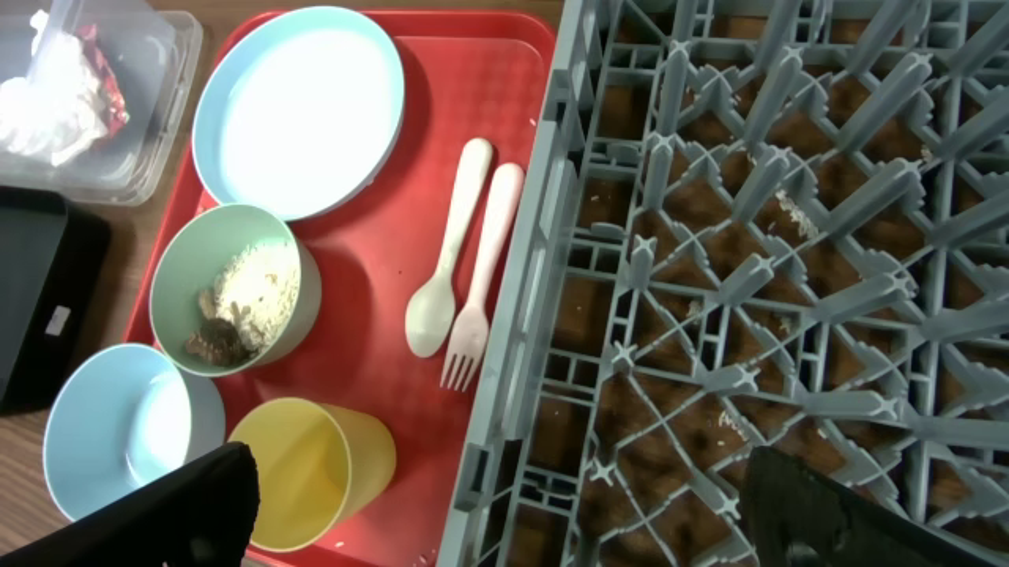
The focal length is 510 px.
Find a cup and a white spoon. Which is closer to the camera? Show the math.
Cup: at (134, 424), depth ≈ 38.3 cm
White spoon: at (432, 301), depth ≈ 34.7 cm
Depths: 34.7 < 38.3
Closer: white spoon
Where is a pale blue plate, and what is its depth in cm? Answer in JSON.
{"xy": [300, 111], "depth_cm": 41.6}
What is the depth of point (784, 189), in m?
0.313
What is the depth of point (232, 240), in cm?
37.9
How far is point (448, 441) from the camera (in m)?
0.330
